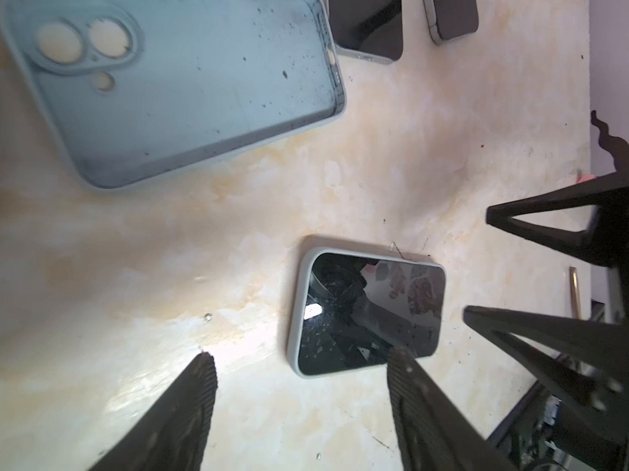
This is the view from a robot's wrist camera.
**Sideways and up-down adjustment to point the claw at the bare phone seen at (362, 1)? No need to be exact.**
Right: 44 mm, up: 123 mm

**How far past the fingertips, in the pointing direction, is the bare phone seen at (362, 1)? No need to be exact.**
162 mm

